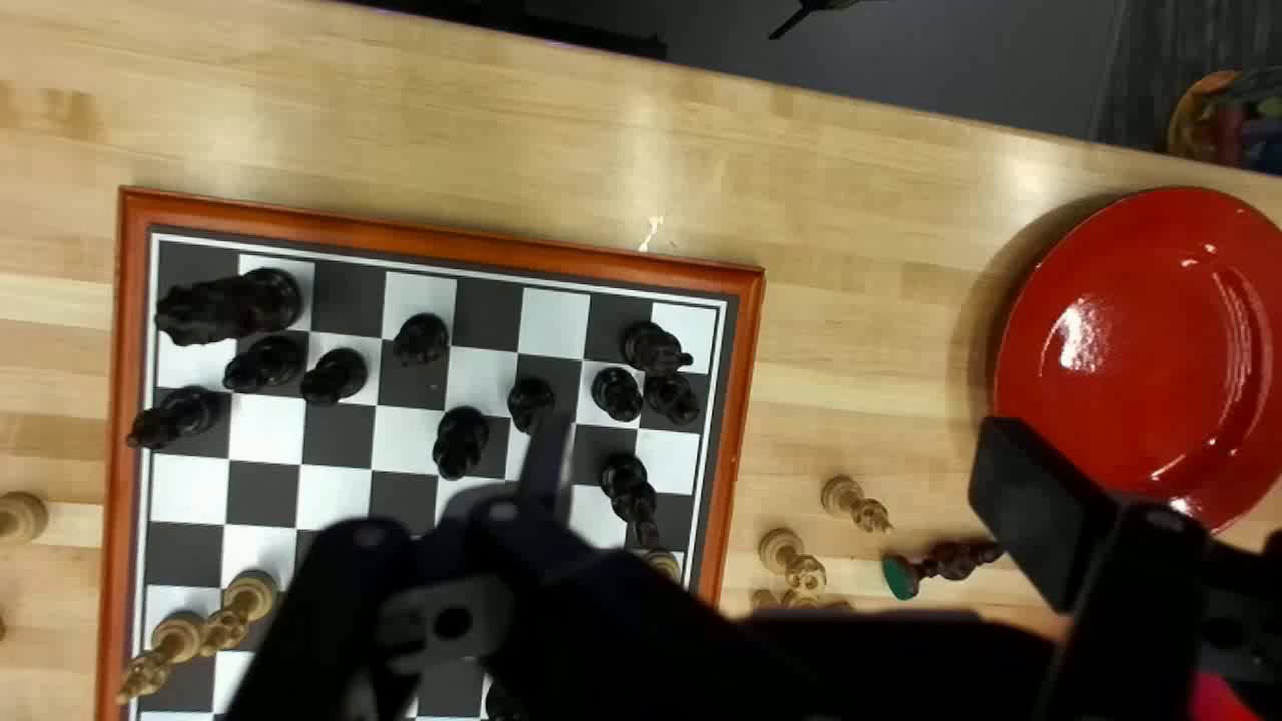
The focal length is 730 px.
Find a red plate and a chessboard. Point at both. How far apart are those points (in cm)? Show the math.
Red plate: pixel (1137, 356), depth ≈ 52.6 cm
Chessboard: pixel (224, 499), depth ≈ 42.9 cm
Gap across the image ≈ 60.3 cm
Depth gap = 52.6 - 42.9 = 9.7 cm
Distance = sqrt(gap across the image^2 + depth gap^2) = sqrt(60.3^2 + 9.7^2) = 61.1 cm
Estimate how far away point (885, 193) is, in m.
0.481
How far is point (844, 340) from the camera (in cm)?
49.3
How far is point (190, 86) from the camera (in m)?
0.402
